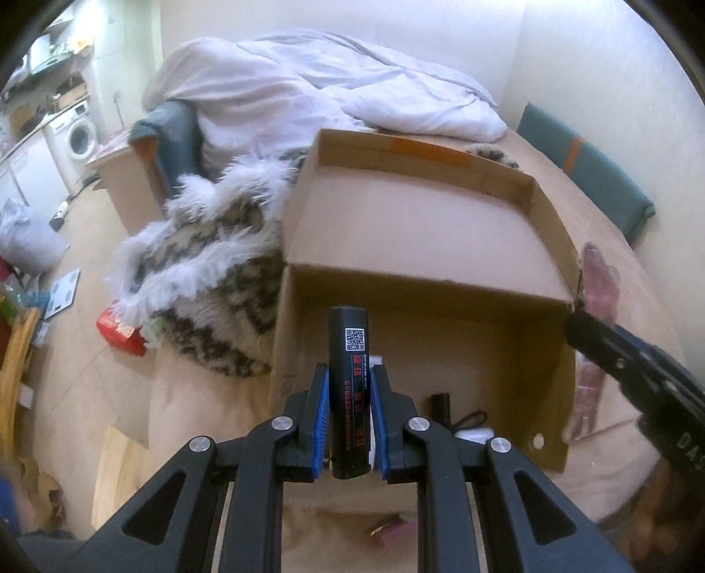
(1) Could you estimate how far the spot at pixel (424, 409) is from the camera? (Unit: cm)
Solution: approximately 27 cm
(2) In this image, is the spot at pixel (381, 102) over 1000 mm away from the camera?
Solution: no
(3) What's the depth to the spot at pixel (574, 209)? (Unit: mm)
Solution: approximately 662 mm
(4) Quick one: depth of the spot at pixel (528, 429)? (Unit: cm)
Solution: approximately 24 cm
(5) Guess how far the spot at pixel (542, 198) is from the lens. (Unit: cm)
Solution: approximately 27 cm
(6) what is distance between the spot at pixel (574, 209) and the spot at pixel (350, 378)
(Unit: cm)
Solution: approximately 102 cm
